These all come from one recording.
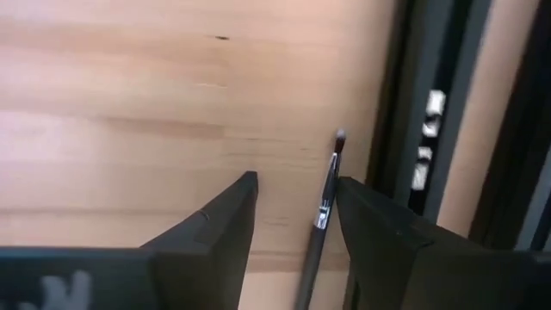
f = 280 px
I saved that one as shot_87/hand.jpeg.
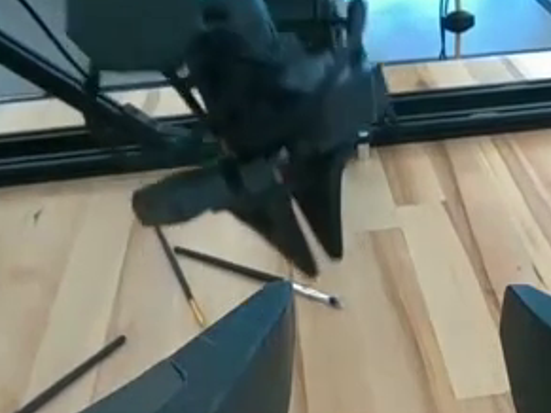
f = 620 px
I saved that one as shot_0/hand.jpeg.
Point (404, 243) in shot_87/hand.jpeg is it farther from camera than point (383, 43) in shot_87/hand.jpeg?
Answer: Nope
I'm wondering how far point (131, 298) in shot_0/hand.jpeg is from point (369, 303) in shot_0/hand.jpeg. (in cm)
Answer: Approx. 18.1 centimetres
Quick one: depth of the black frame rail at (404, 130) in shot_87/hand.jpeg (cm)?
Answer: Approx. 8.8 centimetres
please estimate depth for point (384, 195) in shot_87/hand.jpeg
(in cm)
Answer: Approx. 9.4 centimetres
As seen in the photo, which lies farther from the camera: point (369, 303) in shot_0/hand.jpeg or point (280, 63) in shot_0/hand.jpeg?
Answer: Point (369, 303) in shot_0/hand.jpeg
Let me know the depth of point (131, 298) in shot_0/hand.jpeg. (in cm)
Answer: Approx. 47.7 centimetres
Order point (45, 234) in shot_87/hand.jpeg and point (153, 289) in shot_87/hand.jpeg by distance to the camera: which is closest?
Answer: Point (153, 289) in shot_87/hand.jpeg
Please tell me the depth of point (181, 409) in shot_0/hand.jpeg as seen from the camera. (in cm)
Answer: Approx. 6.3 centimetres
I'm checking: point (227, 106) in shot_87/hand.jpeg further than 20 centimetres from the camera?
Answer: Nope
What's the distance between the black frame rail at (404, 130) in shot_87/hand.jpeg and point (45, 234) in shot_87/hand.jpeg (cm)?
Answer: Approx. 13.0 centimetres
